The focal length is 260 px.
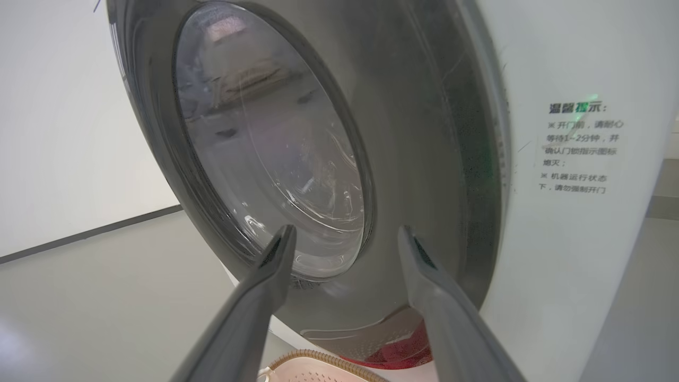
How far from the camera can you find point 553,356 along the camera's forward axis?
16.2cm

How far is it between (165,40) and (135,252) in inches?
49.99

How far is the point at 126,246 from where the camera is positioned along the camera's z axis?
1261 millimetres

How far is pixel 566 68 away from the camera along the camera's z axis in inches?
4.04

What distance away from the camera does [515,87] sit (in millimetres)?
123

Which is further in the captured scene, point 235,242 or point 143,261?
point 143,261

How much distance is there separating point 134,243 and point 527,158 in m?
1.61

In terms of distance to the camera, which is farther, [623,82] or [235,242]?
[235,242]

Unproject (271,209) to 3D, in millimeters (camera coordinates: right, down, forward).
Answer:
(-90, 25, 361)

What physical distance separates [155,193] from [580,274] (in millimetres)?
1521

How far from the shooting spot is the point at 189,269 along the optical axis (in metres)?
0.94

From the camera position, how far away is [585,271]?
0.13 m

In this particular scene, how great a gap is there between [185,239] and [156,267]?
0.17m

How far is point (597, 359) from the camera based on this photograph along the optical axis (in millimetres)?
144

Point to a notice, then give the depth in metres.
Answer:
(578,148), 0.111 metres

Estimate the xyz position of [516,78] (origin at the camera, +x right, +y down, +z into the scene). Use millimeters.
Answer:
(86, -54, 121)

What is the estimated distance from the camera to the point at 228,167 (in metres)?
0.35

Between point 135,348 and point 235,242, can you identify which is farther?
point 135,348

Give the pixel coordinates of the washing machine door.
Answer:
(425, 133)
